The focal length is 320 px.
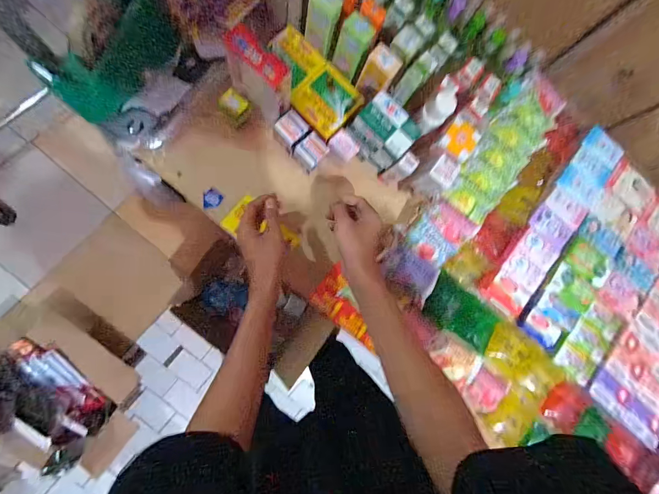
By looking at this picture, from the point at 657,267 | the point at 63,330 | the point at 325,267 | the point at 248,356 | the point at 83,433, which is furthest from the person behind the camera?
the point at 63,330

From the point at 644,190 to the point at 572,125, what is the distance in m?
0.194

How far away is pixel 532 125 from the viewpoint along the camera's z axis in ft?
1.928

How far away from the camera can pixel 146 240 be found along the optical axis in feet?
4.178

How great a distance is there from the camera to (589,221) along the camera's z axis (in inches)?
23.90

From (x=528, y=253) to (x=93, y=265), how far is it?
4.710ft

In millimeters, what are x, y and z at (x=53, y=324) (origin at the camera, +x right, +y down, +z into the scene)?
(-933, 261, 1091)

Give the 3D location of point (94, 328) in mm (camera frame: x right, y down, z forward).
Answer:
(-836, 289, 1151)

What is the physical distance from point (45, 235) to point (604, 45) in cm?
187.3

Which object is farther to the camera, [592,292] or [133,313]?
[133,313]

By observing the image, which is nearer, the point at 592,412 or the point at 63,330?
the point at 592,412

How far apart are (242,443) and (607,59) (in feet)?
2.916

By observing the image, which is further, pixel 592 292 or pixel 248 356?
pixel 592 292

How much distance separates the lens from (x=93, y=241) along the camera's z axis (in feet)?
4.137

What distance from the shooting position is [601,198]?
61.6 cm

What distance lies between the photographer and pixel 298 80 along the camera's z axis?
52.4cm

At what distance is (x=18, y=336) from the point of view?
1.032 metres

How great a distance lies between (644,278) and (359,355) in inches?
23.44

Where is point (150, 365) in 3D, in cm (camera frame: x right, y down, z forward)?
(-67.6, 44.7, 121.9)

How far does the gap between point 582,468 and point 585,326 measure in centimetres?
39.4

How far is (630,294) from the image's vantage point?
614 millimetres

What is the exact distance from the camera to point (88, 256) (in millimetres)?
1249

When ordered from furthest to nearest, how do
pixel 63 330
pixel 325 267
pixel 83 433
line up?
pixel 63 330, pixel 83 433, pixel 325 267
